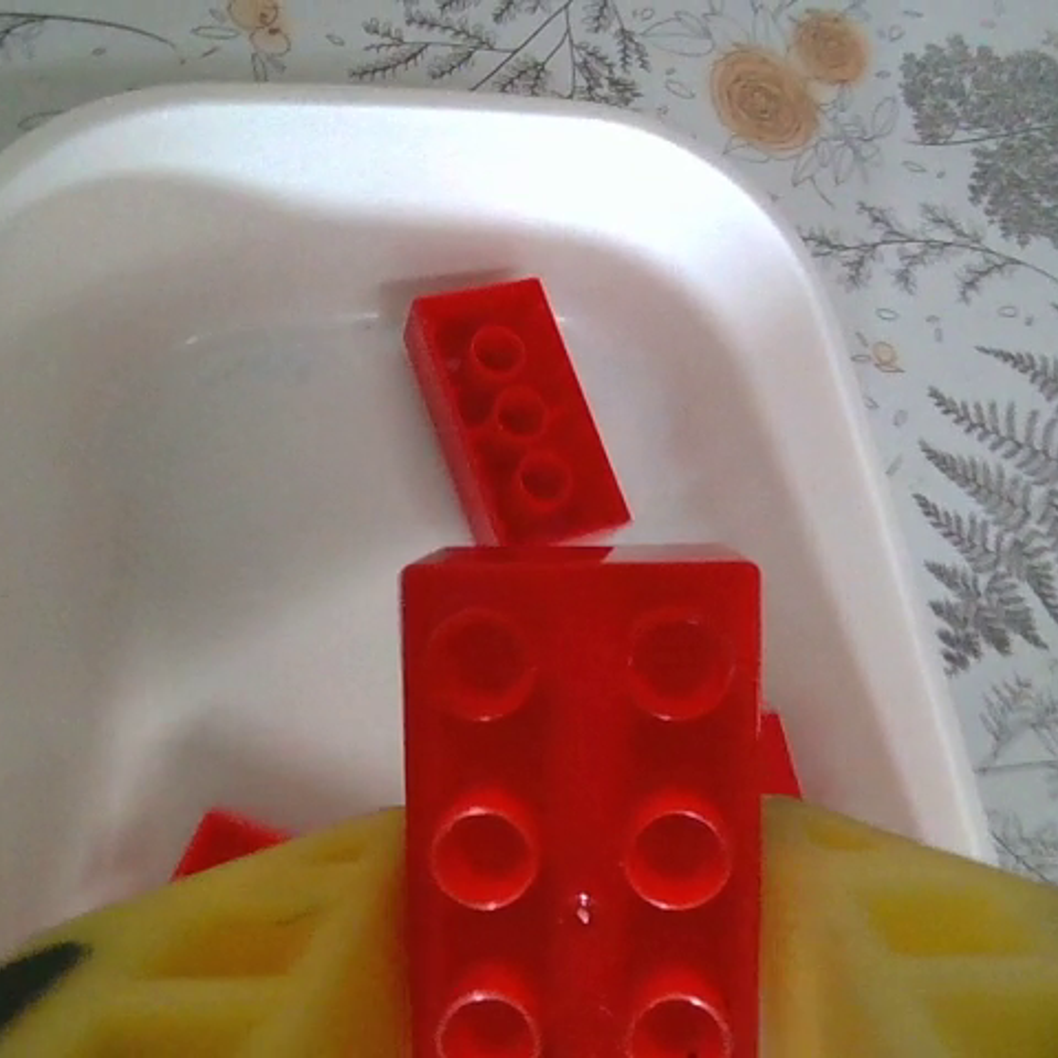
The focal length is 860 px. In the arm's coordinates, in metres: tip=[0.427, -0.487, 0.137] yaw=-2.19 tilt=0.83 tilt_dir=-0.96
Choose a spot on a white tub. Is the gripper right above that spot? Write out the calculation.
White tub: pixel (56, 331)
Spot straight below the gripper: (588, 844)
Offset right in the picture ≈ -0.077 m
Offset up in the picture ≈ 0.086 m
Picture right, in the arm's axes = (cos(yaw), sin(yaw)) = (cos(-2.19), sin(-2.19)) = (-0.580, -0.814)
Picture up, in the arm's axes = (-sin(yaw), cos(yaw)) = (0.814, -0.580)
Move = offset right * picture right + offset up * picture up = -0.077 * (-0.580, -0.814) + 0.086 * (0.814, -0.580) = (0.115, 0.013) m
Goal = tip + move = (0.427, -0.487) + (0.115, 0.013) = (0.542, -0.474) m
Length of the move = sqrt(0.115^2 + 0.013^2) = 0.116 m
Lined up (within 0.02 m)? 0.116 >= 0.02, so no
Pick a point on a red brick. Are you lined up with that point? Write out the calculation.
Red brick: pixel (580, 794)
Spot straight below the gripper: (588, 844)
Offset right in the picture ≈ -0.008 m
Offset up in the picture ≈ 0.004 m
Picture right, in the arm's axes = (cos(yaw), sin(yaw)) = (cos(-2.19), sin(-2.19)) = (-0.580, -0.814)
Picture up, in the arm's axes = (-sin(yaw), cos(yaw)) = (0.814, -0.580)
Move = offset right * picture right + offset up * picture up = -0.008 * (-0.580, -0.814) + 0.004 * (0.814, -0.580) = (0.008, 0.004) m
Goal = tip + move = (0.427, -0.487) + (0.008, 0.004) = (0.435, -0.483) m
Length of the move = sqrt(0.008^2 + 0.004^2) = 0.009 m
Lined up (within 0.02 m)? 0.009 < 0.02, so yes
